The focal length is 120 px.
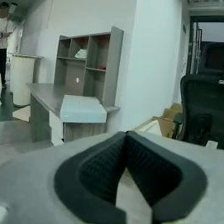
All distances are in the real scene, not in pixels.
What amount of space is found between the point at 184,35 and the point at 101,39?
89.46 inches

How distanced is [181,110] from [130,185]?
1.515m

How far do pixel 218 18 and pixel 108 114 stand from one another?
3788mm

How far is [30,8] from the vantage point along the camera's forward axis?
2.830 meters

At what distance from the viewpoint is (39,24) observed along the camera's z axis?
6.789ft

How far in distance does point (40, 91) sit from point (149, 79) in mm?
1052

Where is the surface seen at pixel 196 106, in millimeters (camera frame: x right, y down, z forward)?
(519, -9, 679)

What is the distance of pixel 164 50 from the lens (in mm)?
1282

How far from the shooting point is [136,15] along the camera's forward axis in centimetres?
73.3

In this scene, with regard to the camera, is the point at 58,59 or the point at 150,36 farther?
the point at 58,59

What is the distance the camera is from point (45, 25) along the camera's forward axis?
6.012 ft

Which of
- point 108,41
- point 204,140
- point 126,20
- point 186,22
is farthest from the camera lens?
point 186,22

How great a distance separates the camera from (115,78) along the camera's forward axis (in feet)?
3.014

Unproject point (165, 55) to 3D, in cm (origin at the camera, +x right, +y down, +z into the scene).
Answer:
(66.6, -67.1, 133.7)

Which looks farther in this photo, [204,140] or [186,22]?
[186,22]

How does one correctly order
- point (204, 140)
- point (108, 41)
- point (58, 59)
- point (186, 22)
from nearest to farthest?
1. point (204, 140)
2. point (108, 41)
3. point (58, 59)
4. point (186, 22)

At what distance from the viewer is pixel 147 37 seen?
92.7 centimetres

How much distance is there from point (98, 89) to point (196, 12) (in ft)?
10.841

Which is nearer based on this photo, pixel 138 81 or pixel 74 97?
pixel 74 97

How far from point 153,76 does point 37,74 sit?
2.172 meters

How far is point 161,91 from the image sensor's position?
4.975 feet

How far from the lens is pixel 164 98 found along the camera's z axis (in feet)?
5.556

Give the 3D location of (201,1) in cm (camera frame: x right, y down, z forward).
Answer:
(209.8, -245.9, 169.0)
